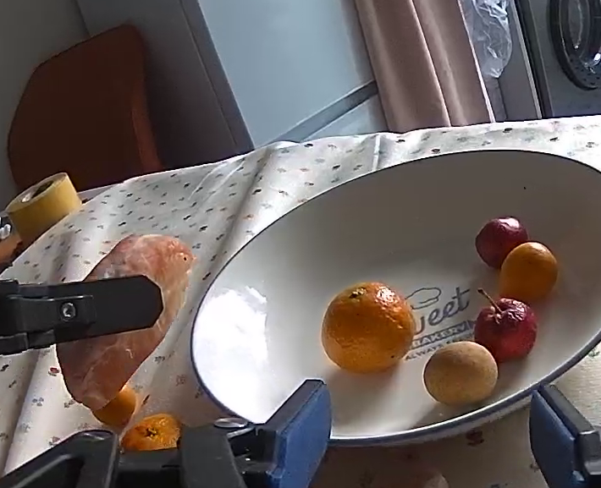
Order the spot at (x=98, y=227) and the spot at (x=66, y=61) by distance to the camera: which is closest? Answer: the spot at (x=98, y=227)
Order the spot at (x=487, y=462) and the spot at (x=499, y=216) by distance to the camera: which is closest? Answer: the spot at (x=487, y=462)
Order the spot at (x=419, y=265) and the spot at (x=301, y=5) by distance to the camera: which is closest? Answer: the spot at (x=419, y=265)
Depth estimate for the spot at (x=223, y=37), please. Answer: 41 inches
